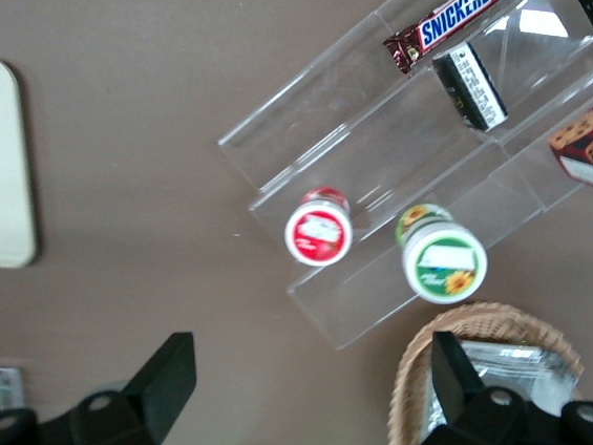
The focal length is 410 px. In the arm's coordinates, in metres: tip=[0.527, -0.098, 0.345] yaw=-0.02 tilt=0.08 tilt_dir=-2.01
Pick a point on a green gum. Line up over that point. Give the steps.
Green gum: at (442, 257)
Where the gripper would land: (336, 216)
Gap right in the picture ≈ 0.075 m
Gap up in the picture ≈ -0.015 m
Picture right, in the arm's axes = (cos(yaw), sin(yaw)) = (cos(-0.02), sin(-0.02)) = (1.000, -0.020)
Picture up, in the arm's axes = (-sin(yaw), cos(yaw)) = (0.020, 1.000)
Move = gap right × picture right + gap up × picture up = 0.075 × (1.000, -0.020) + (-0.015) × (0.020, 1.000) = (0.075, -0.017) m
New position = tip + move = (0.527, -0.098) + (0.075, -0.017) = (0.602, -0.115) m
Distance to move = √(0.075² + (-0.017)²) = 0.077 m
Already lined up (within 0.02 m)? 0.077 ≥ 0.02, so no
